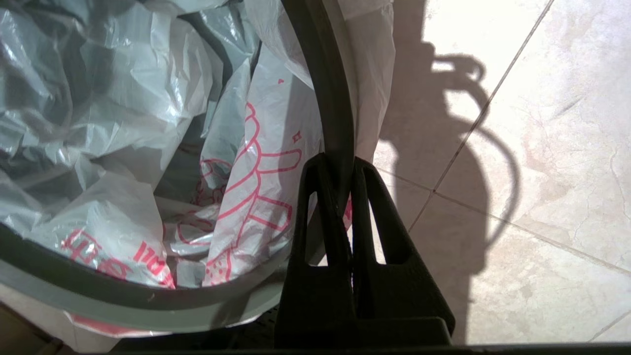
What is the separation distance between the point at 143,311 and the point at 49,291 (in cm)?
5.3

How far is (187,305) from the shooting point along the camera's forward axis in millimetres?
174

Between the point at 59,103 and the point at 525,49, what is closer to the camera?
the point at 59,103

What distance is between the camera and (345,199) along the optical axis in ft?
0.405

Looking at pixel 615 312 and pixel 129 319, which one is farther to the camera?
pixel 615 312

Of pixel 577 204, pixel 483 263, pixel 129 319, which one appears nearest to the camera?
pixel 129 319

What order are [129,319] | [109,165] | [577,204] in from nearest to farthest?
[129,319]
[109,165]
[577,204]

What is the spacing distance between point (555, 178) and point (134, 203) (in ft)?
1.362

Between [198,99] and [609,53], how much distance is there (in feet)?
1.201

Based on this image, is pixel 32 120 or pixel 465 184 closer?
pixel 32 120

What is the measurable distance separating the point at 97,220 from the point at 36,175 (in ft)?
0.164

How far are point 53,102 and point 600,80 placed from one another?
0.454 meters

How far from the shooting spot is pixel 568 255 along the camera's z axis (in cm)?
39.6

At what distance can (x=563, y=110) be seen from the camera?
0.322 m

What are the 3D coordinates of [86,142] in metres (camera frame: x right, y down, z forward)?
(-0.153, -0.024, 0.209)

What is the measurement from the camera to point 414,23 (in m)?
0.317

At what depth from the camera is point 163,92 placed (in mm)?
222

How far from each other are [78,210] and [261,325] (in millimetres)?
368

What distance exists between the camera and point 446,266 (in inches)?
17.69

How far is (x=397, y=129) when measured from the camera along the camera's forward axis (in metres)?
0.374

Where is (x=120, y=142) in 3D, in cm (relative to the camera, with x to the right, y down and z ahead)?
(-13.4, -2.5, 21.5)

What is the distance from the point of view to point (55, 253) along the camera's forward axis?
18.7cm

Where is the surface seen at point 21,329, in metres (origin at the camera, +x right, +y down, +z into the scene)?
(-0.827, 0.422, 0.889)
